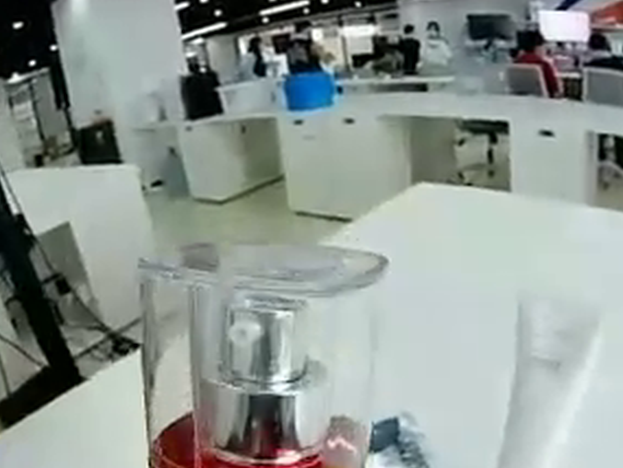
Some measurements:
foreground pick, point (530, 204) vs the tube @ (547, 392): tube @ (547, 392)
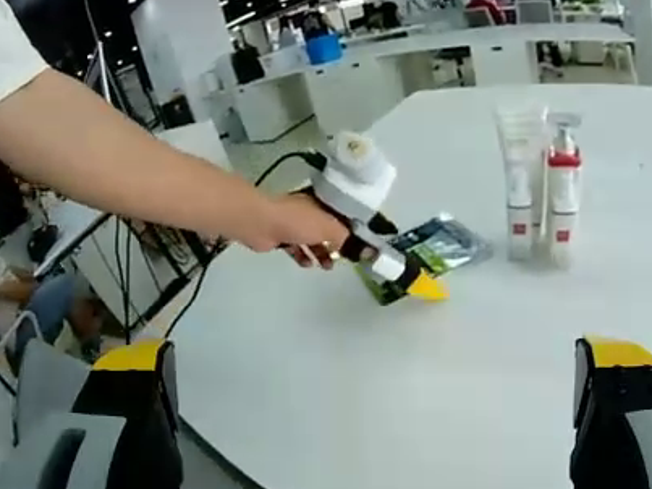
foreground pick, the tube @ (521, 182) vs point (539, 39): tube @ (521, 182)
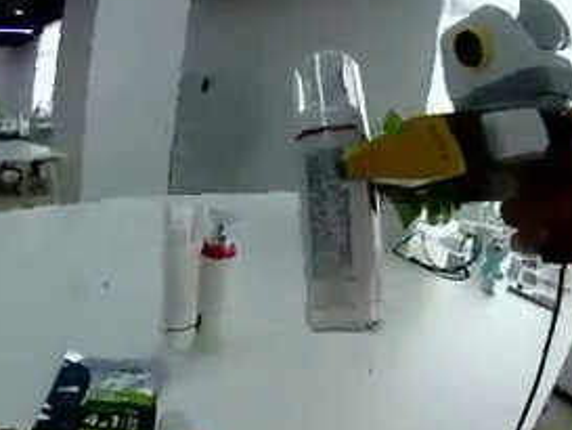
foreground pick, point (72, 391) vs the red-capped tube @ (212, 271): point (72, 391)
